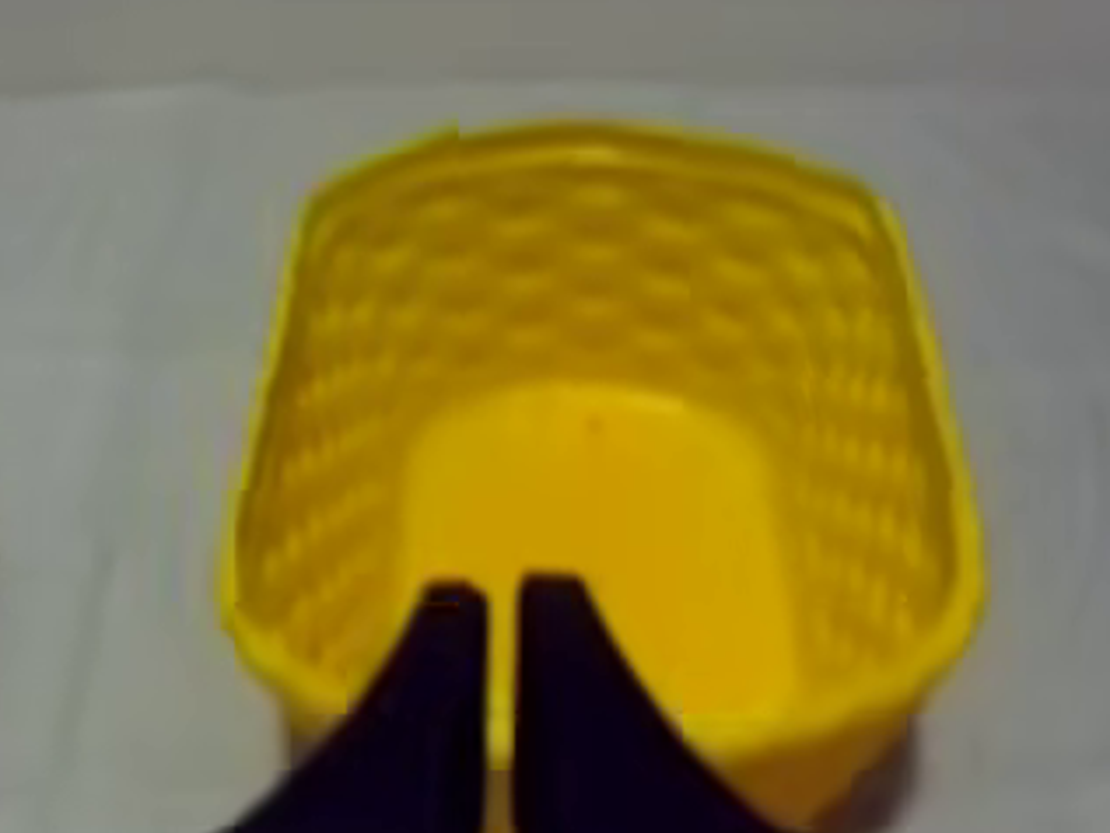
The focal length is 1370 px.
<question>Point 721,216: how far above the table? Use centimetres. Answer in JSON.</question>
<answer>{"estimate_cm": 7.7}</answer>
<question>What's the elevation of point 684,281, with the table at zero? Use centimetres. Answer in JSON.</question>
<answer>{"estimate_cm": 5.0}</answer>
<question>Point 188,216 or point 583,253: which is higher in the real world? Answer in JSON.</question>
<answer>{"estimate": "point 583,253"}</answer>
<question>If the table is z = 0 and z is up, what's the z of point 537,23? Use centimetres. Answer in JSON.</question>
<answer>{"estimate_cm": 2.6}</answer>
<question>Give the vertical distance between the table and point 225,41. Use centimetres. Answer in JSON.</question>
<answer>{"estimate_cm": 1.9}</answer>
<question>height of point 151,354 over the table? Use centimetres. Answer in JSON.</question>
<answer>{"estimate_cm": 0.0}</answer>
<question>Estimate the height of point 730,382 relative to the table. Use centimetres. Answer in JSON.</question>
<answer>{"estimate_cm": 1.8}</answer>
